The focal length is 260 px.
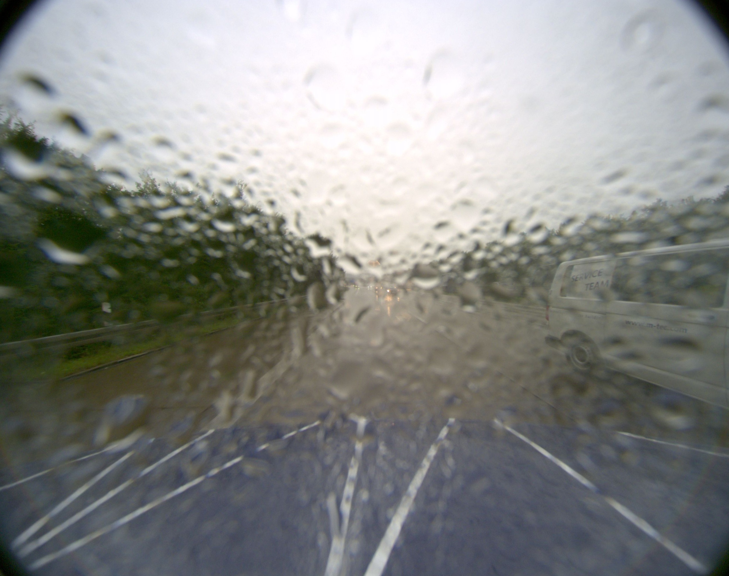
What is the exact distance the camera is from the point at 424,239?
50.2m

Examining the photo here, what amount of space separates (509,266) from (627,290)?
7460 cm

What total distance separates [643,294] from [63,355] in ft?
31.7

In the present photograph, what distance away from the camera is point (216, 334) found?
30.1ft

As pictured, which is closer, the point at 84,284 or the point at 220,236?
the point at 84,284

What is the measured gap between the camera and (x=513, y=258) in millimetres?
65755

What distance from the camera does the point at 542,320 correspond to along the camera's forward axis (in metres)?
4.77

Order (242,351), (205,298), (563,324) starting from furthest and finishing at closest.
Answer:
(205,298)
(242,351)
(563,324)

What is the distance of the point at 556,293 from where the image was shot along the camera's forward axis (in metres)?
4.35

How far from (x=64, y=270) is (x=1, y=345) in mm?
2481

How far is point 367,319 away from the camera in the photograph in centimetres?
1243

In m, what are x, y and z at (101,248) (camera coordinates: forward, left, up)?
(9.25, 9.56, 1.54)

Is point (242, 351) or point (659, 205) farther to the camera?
point (659, 205)

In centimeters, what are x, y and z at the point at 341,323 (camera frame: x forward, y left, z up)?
(1147, 109, -146)

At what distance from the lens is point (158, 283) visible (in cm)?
1187

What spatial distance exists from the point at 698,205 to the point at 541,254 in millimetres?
26573

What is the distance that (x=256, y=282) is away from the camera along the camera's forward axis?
2239cm

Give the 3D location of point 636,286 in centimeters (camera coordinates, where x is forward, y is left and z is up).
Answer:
(330, -349, 6)

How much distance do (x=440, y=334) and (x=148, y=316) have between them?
12.5 metres

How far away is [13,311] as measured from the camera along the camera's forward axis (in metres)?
6.68

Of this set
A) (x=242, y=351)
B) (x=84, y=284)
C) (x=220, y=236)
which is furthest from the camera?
(x=220, y=236)

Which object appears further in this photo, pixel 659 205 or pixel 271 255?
pixel 659 205

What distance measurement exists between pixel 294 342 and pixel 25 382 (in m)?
5.08
